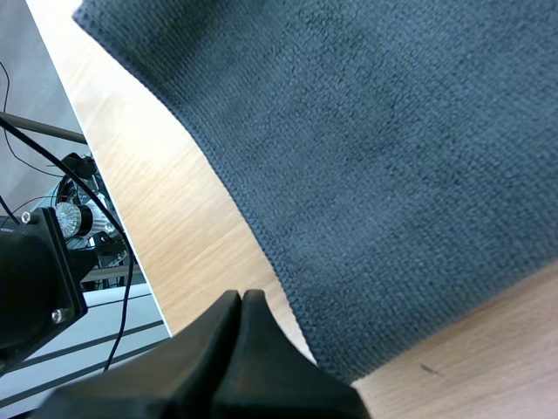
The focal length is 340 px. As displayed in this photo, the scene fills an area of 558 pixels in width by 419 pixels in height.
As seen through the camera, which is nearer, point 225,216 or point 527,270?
point 527,270

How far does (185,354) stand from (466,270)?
3.03 inches

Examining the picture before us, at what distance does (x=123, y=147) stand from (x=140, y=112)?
0.88 inches

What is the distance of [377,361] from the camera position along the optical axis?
105mm

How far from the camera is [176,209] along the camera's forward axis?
6.81 inches

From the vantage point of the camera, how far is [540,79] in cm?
9.7

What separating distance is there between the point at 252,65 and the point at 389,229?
86mm

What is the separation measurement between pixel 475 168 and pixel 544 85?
0.100ft

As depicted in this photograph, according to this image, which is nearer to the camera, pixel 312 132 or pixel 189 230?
pixel 312 132

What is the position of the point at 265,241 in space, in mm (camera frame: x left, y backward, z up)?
(7, -130, -11)

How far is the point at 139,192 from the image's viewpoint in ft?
0.604

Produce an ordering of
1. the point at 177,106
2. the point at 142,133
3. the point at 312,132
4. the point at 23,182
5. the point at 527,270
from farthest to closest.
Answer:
the point at 23,182
the point at 142,133
the point at 177,106
the point at 312,132
the point at 527,270

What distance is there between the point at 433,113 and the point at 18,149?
200.5cm

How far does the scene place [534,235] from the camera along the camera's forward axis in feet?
0.291

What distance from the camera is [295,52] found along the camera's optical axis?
129mm

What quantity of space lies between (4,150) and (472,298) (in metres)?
2.124

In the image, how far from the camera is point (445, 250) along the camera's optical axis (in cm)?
9.7

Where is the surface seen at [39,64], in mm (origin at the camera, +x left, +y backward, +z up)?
(1102, -1515, 673)

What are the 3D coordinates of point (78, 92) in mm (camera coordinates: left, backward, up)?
(129, -211, 76)

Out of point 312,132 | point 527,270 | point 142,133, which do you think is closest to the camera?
point 527,270

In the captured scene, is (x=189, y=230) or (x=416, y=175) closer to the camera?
(x=416, y=175)

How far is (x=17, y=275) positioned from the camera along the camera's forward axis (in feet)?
0.646

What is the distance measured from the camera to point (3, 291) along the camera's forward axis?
19.1cm
